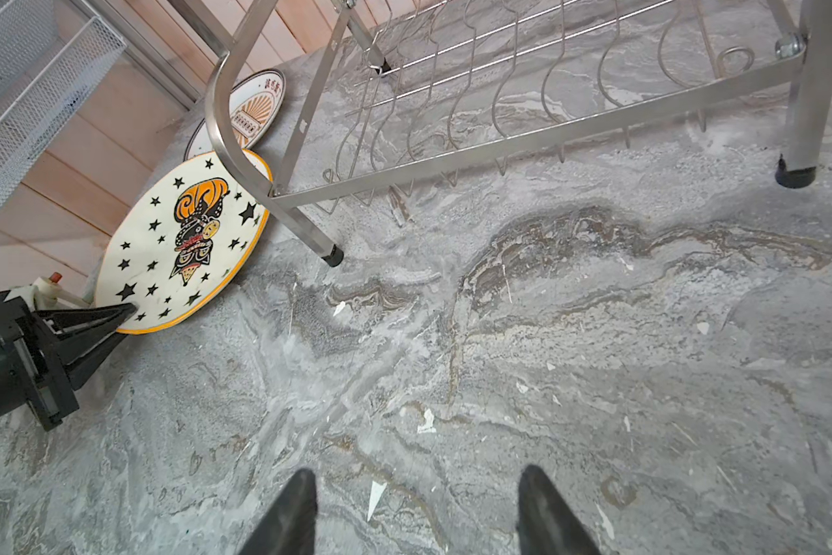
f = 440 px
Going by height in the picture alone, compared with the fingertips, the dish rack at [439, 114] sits higher.
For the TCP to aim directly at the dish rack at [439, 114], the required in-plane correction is 2.8 cm right and 0.3 cm up.
